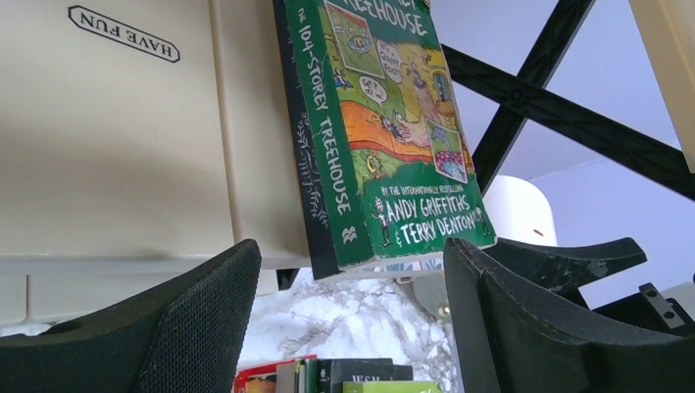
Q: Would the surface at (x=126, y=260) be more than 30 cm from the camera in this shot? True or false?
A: false
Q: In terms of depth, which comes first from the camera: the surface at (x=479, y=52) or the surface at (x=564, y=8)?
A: the surface at (x=564, y=8)
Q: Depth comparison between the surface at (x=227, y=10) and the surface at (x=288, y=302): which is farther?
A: the surface at (x=288, y=302)
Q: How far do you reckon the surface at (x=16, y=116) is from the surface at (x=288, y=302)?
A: 41.9 cm
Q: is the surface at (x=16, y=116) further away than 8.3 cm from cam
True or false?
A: true
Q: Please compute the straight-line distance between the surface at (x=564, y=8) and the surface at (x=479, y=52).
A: 21.4 cm
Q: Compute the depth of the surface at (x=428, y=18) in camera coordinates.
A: 31.4 cm
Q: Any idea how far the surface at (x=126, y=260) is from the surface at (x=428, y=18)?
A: 26.6 cm
